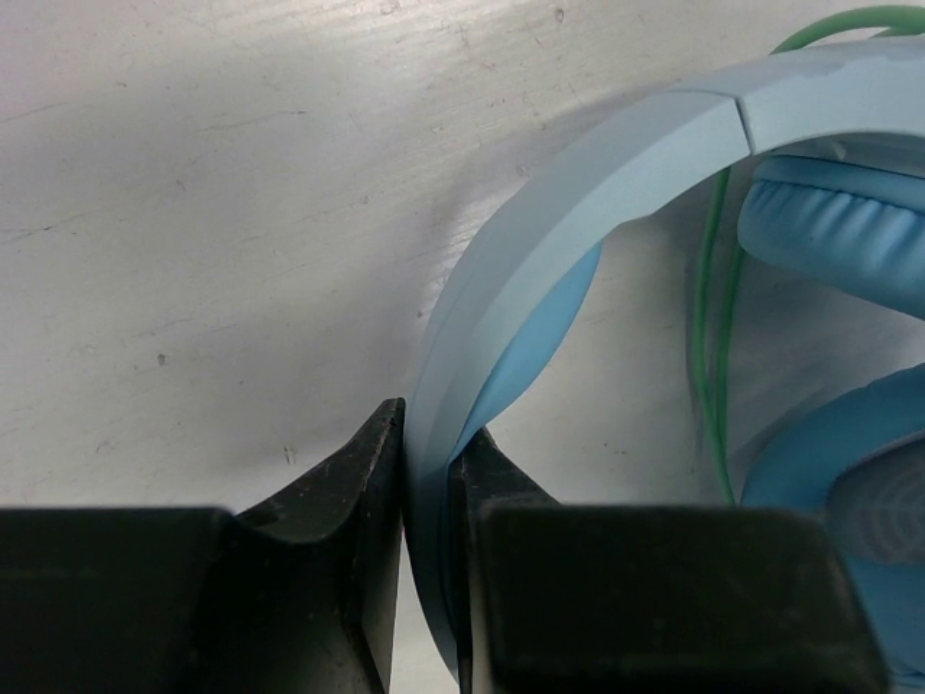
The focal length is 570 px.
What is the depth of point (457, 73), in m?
0.14
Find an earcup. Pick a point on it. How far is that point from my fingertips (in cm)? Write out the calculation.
Where the fingertips would meet: pixel (431, 416), depth ≈ 14.9 cm
Earcup: pixel (836, 223), depth ≈ 10.9 cm
Forward = object depth - fingertip depth = 10.9 - 14.9 = -4.0 cm
Right of the fingertips ≈ 8.0 cm
Down from the fingertips ≈ -4.2 cm
Straight-line distance = sqrt(forward^2 + right^2 + down^2) = sqrt((-4.0)^2 + 8.0^2 + (-4.2)^2) = 9.9 cm
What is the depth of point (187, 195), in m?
0.13
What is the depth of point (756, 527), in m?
0.03
